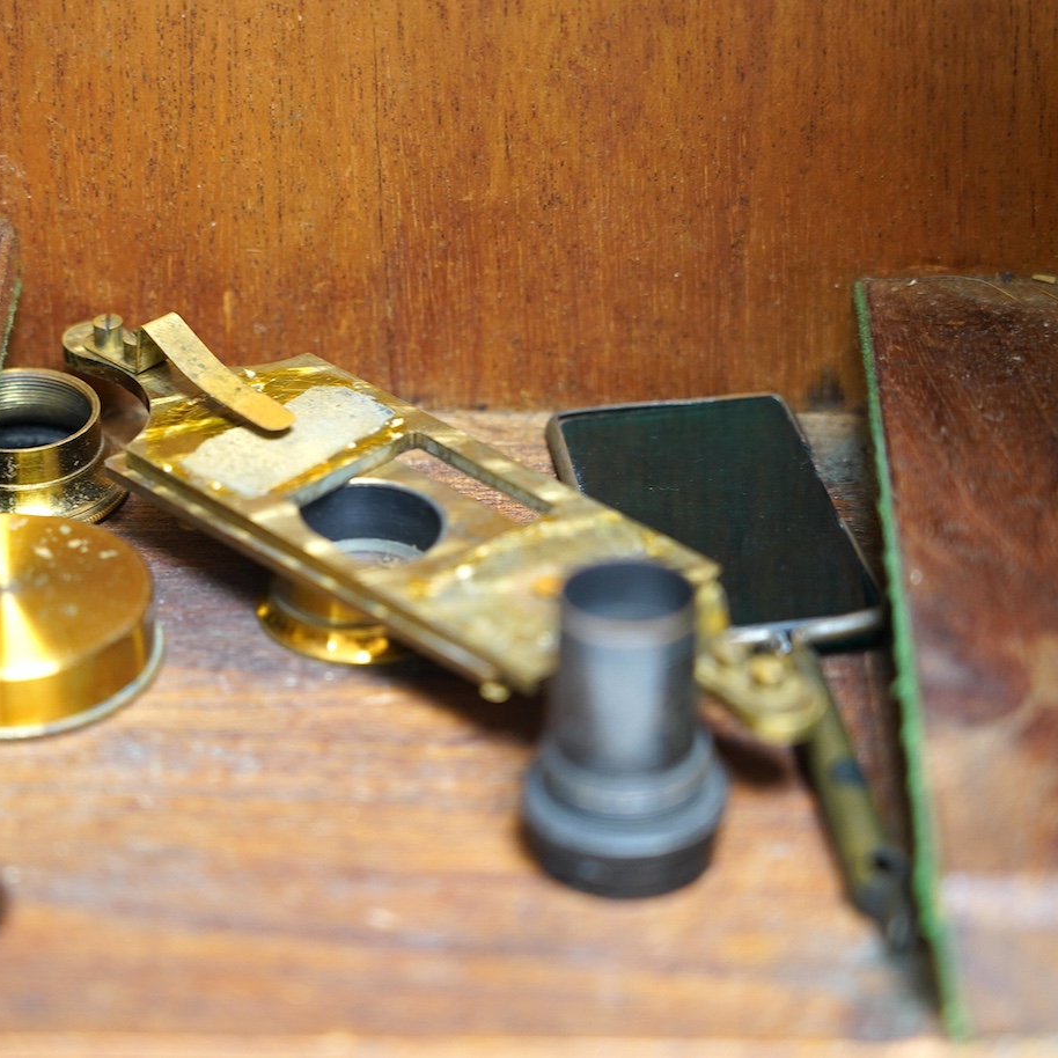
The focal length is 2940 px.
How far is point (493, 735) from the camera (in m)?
0.401
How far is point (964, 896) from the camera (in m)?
0.348
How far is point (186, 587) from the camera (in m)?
0.440
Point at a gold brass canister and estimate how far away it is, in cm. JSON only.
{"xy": [45, 629], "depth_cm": 40.6}
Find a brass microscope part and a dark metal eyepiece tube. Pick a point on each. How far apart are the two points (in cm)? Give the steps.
Brass microscope part: at (461, 568), depth ≈ 39.9 cm
Dark metal eyepiece tube: at (626, 740), depth ≈ 36.0 cm
Offset in the image plane ≈ 2.8 cm
Depth offset = 39.9 − 36.0 = 3.9 cm
Total distance = √(offset in the image plane² + depth offset²) = √(2.8² + 3.9²) = 4.8 cm
